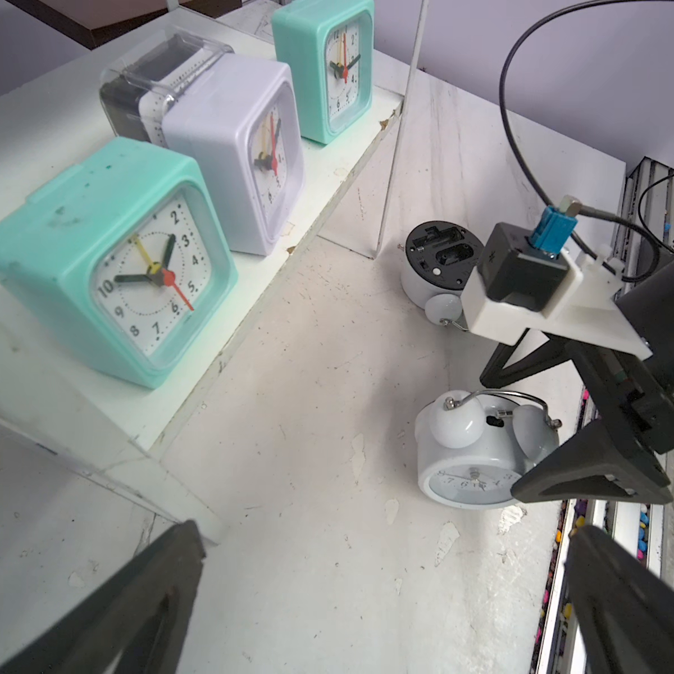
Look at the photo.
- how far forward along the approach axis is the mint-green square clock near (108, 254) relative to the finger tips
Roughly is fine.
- 5 cm forward.
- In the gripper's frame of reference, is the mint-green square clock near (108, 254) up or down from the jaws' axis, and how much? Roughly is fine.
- The gripper should go 6 cm up.
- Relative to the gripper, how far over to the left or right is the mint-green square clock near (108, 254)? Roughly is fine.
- Should be 8 cm to the left.
